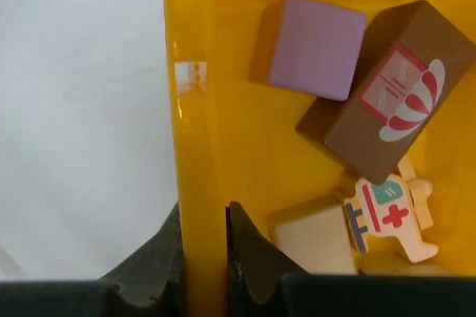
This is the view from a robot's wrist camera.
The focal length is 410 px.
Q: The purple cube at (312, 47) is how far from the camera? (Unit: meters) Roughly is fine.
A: 0.16 m
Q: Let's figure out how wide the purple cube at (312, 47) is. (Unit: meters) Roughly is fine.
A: 0.03 m
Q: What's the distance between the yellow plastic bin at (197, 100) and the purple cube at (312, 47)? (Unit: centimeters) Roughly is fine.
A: 8 cm
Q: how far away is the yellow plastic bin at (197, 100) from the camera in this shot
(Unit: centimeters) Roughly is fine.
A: 10 cm
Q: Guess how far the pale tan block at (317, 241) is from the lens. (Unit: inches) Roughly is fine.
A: 7 in
